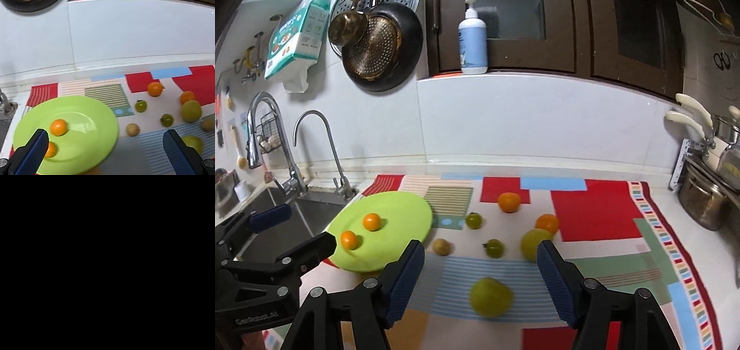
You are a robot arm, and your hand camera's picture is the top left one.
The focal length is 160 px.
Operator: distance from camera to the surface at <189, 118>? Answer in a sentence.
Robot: I'd estimate 12.0 in.
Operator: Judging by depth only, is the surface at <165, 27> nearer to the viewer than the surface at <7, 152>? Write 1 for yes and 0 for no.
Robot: 0
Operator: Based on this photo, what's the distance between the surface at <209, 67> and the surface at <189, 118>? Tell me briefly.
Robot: Just about 13.4 in.
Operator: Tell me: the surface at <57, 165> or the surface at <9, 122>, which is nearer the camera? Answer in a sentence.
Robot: The surface at <57, 165> is nearer the lens.
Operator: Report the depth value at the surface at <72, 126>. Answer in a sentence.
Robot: The depth is 12.7 in.
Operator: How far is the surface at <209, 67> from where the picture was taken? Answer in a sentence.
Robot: The camera is 20.3 in from the surface at <209, 67>.
